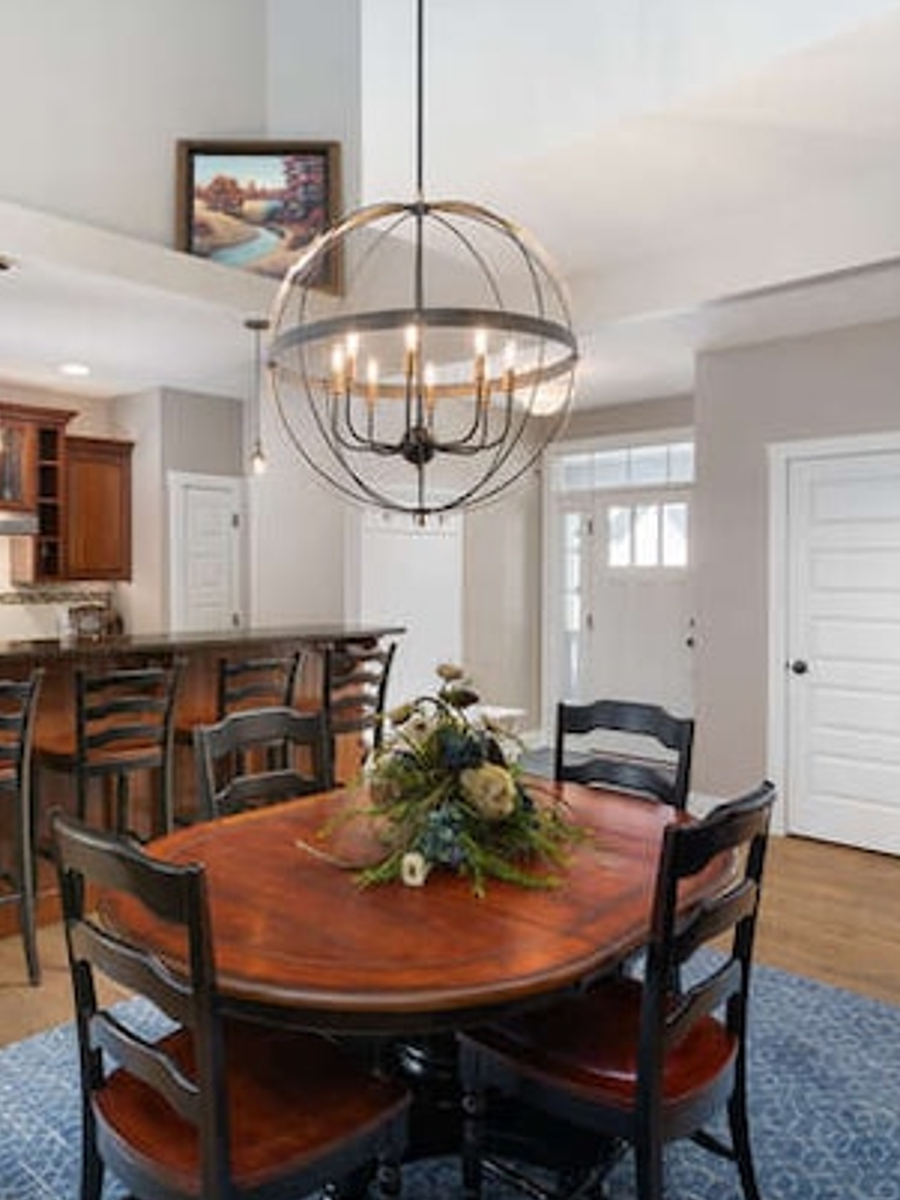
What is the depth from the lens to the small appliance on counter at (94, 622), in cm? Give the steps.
Edges: (65, 622), (124, 622)
True size across the line of sight ~ 38.4 cm
Apparent size = 124 - 65 = 59 px
Focal length ~ 940 px
Distance from the camera = focal length * true size / apparent size = 940 * 38.4 / 59 = 611.8 cm
